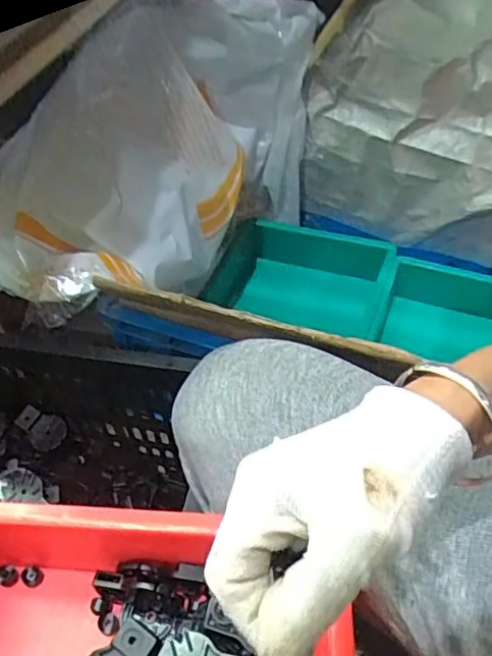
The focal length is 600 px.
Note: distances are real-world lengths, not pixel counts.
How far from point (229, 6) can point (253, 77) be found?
104mm

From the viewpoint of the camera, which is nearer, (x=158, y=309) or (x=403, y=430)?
(x=403, y=430)

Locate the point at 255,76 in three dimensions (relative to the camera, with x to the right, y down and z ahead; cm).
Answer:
(1.3, -37.1, 91.0)

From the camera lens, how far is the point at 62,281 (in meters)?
0.701

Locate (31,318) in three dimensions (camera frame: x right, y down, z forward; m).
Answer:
(-0.253, -0.011, 0.696)

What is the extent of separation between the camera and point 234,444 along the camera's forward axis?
0.381 m

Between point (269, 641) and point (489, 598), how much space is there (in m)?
0.199

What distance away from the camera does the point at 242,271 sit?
1.046 metres

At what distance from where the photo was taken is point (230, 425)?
0.382 m

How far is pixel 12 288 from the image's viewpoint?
700 mm

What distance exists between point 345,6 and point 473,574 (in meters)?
0.819

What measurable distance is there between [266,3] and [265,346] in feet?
2.121

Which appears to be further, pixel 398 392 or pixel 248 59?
pixel 248 59

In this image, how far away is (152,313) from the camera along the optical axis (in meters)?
0.716

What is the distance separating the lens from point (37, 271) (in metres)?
0.701

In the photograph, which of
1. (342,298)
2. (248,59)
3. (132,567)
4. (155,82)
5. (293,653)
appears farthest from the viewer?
(342,298)

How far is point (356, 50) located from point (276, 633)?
893 millimetres

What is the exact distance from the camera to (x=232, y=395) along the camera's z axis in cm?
38.4

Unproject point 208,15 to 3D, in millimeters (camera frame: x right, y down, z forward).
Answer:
(-51, -419, 828)

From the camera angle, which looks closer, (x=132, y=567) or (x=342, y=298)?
(x=132, y=567)

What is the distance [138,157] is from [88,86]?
102 mm

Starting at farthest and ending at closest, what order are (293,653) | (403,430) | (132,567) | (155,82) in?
1. (155,82)
2. (132,567)
3. (403,430)
4. (293,653)

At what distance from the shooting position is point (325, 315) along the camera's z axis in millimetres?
1011
